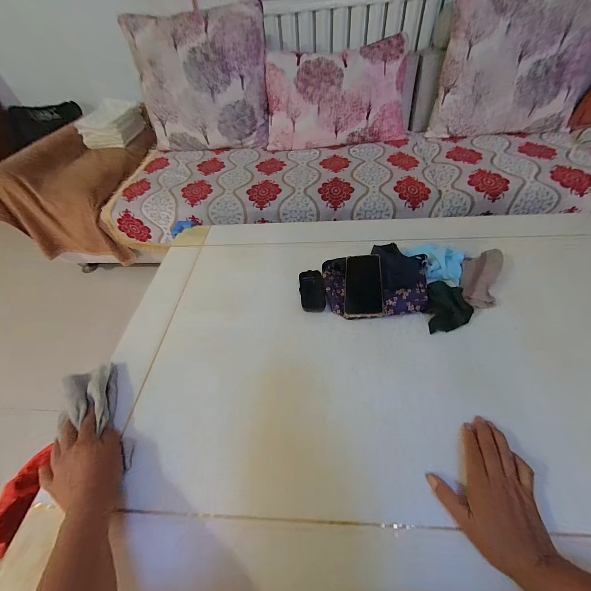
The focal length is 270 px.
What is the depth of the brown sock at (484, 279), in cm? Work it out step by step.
Endpoints: (487, 250), (476, 308)
Real size ≈ 12.4 cm
Size in the image = √((487 - 476)² + (308 - 250)²) = 59 px
Depth = focal length × real size / size in the image = 270 × 12.4 / 59 = 56.7 cm
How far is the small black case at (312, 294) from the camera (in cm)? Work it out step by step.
Endpoints: (310, 270), (314, 312)
Real size ≈ 9.2 cm
Size in the image = √((314 - 310)² + (312 - 270)²) = 42 px
Depth = focal length × real size / size in the image = 270 × 9.2 / 42 = 59.1 cm
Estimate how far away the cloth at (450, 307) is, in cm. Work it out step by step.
Endpoints: (442, 281), (442, 332)
Real size ≈ 10.0 cm
Size in the image = 332 - 281 = 51 px
Depth = focal length × real size / size in the image = 270 × 10.0 / 51 = 52.9 cm
